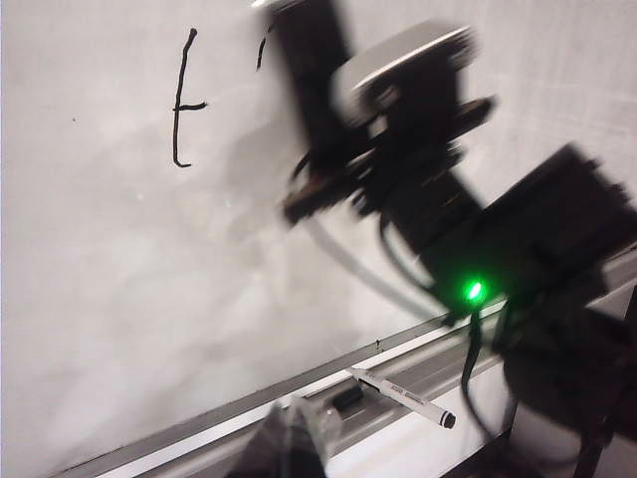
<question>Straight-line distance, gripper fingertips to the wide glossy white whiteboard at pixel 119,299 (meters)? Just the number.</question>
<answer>0.276</answer>
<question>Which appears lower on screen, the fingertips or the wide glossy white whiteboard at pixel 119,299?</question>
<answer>the fingertips</answer>
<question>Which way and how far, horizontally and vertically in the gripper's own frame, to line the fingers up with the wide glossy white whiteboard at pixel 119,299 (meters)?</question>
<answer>0.144 to the left, 0.119 down</answer>
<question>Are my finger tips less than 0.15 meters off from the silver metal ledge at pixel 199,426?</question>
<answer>no</answer>
